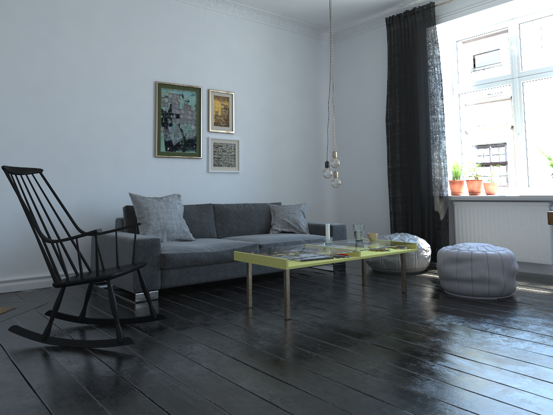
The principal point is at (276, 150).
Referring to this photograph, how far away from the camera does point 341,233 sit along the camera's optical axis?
5.05 m

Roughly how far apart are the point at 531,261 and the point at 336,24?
375cm

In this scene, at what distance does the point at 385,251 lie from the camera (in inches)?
147

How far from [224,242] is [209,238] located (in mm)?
408

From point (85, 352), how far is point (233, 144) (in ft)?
11.1

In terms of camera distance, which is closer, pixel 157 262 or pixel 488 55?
pixel 157 262

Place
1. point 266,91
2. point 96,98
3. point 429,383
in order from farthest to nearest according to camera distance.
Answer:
point 266,91 > point 96,98 > point 429,383

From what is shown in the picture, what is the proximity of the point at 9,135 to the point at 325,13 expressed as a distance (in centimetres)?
388

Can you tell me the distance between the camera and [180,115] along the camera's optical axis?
5250 mm

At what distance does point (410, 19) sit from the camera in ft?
18.7

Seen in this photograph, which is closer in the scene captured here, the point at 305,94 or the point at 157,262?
the point at 157,262

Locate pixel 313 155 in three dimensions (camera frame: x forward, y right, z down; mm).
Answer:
(6472, 503, 62)

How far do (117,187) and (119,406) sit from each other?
10.2 feet

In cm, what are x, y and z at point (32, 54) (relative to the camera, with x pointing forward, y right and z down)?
(435, -224, -88)

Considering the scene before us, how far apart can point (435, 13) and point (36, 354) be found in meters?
5.02

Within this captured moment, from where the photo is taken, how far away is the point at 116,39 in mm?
4866

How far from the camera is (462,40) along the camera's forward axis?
5.85 m

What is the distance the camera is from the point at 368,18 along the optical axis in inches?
245

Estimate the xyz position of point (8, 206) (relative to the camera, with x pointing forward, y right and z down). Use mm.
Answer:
(4140, -2334, 482)

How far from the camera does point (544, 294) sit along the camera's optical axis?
377cm

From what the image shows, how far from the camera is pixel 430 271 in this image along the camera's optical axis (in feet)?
16.0

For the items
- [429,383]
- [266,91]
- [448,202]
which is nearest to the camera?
[429,383]

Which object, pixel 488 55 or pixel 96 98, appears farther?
pixel 488 55
